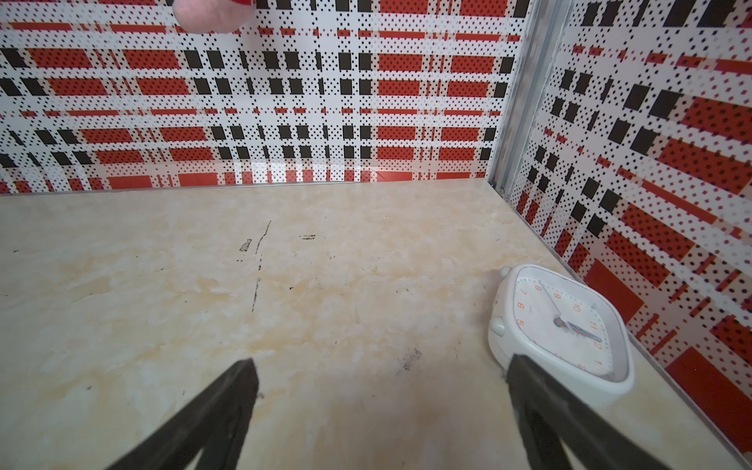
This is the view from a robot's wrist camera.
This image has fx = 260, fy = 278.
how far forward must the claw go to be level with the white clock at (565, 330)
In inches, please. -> Approximately 3.2 inches.
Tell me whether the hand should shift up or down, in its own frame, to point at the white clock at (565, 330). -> It's down.
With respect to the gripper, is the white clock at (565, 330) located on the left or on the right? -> Going by the photo, right.
